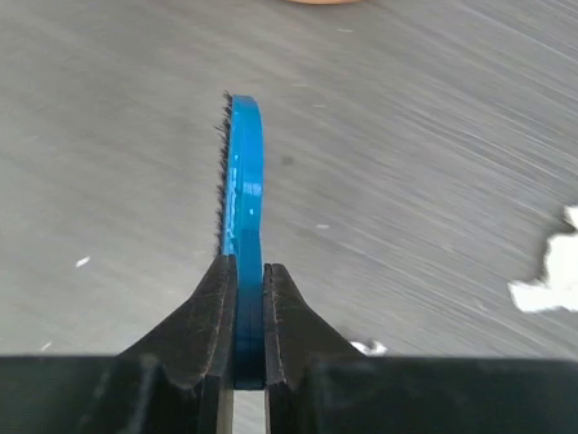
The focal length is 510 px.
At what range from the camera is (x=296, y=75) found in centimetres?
37.8

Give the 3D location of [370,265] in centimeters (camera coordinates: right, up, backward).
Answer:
(5.9, -3.5, -37.4)

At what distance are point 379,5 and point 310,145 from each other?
12.4 cm

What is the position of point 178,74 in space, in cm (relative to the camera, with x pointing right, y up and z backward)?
(-8.2, 10.5, -36.7)

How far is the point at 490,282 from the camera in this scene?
0.384 m

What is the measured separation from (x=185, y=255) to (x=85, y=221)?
7.4 centimetres

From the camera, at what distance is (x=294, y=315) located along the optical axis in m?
0.099

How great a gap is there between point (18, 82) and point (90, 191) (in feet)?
0.317

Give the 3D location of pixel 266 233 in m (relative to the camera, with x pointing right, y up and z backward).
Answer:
(-0.017, -0.012, -0.365)

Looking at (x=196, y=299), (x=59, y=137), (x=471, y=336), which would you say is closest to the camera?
(x=196, y=299)

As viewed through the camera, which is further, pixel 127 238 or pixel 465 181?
pixel 465 181

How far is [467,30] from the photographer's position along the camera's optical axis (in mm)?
399

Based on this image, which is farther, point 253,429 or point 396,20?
point 396,20

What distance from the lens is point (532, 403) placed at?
34mm

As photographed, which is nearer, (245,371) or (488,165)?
(245,371)

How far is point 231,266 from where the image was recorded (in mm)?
134

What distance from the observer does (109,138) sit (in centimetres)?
35.6

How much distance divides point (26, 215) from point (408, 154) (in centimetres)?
28.1

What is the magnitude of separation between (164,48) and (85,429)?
370 millimetres

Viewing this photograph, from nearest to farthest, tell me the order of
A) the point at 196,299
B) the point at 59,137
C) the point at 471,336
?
the point at 196,299, the point at 59,137, the point at 471,336

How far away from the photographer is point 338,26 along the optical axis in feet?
1.266

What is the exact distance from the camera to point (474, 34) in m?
0.399

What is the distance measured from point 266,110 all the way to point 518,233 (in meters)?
0.211
